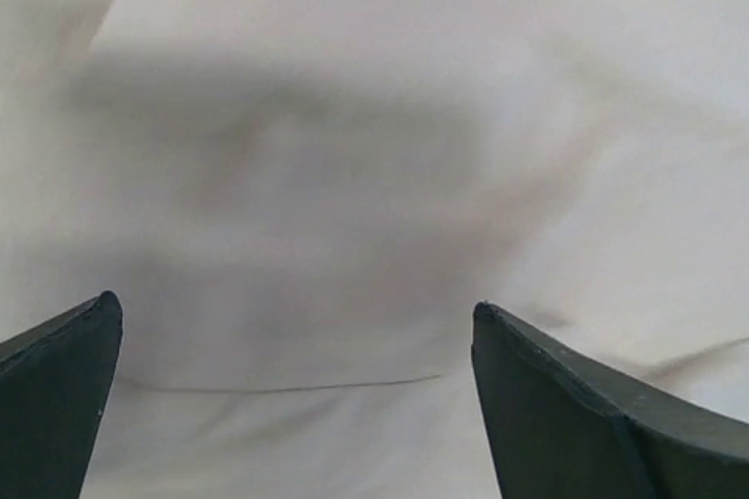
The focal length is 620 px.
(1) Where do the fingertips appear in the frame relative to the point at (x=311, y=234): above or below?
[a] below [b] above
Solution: a
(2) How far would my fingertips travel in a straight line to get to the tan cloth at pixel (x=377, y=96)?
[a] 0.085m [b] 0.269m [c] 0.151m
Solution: a
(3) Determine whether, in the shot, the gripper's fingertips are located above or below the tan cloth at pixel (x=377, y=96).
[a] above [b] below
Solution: b
